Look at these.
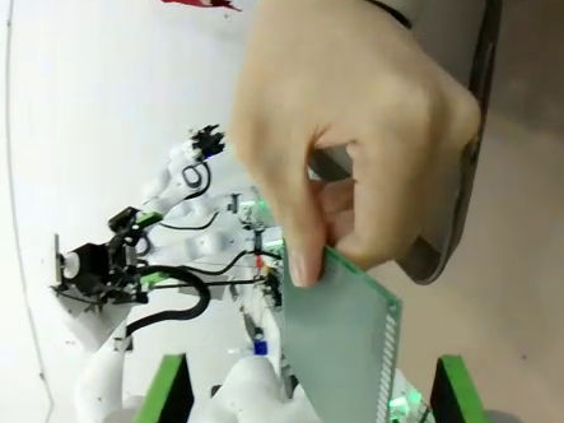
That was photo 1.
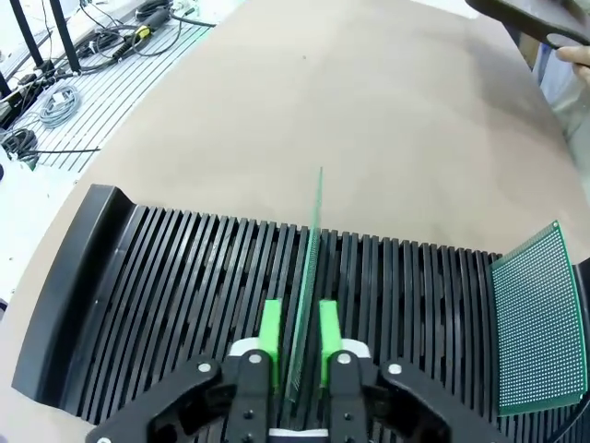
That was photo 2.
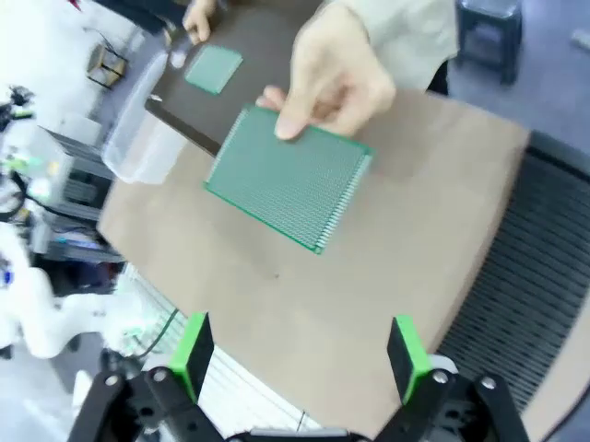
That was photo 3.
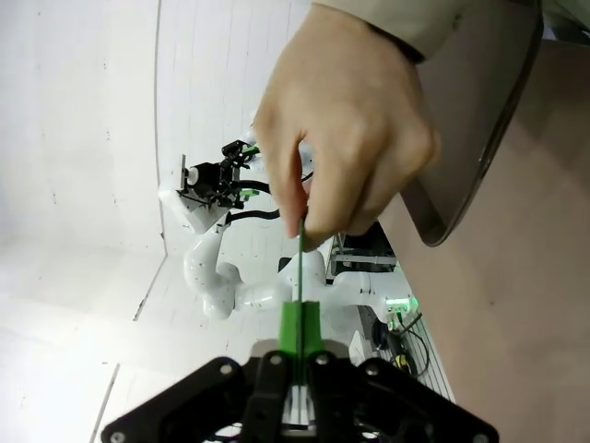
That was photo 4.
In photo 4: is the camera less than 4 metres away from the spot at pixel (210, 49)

Yes.

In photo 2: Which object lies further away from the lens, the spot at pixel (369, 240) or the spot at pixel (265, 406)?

The spot at pixel (369, 240).

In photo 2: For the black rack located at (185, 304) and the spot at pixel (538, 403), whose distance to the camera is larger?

The black rack located at (185, 304).

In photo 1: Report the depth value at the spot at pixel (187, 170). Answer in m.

~1.98 metres.

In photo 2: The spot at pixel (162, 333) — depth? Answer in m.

~0.21 metres.

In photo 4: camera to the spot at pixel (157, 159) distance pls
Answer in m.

~3.21 metres.

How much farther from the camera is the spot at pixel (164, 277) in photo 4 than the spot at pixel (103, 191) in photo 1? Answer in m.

0.70 metres.

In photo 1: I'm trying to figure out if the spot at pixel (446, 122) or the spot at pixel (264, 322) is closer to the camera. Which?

The spot at pixel (446, 122).

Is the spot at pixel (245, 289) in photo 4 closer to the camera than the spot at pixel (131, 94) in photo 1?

Yes.

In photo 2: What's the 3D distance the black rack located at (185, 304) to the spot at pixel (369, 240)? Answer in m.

~0.15 metres.

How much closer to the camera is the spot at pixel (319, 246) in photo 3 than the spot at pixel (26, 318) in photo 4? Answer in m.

2.52 metres.

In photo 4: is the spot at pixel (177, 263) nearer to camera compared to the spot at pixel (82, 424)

No.

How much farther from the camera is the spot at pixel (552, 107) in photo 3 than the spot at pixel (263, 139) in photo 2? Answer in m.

0.75 metres.

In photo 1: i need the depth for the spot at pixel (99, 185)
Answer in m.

~2.95 metres.

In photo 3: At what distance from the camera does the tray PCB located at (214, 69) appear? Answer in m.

~0.50 metres.

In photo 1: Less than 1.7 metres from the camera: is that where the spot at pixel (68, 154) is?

No.

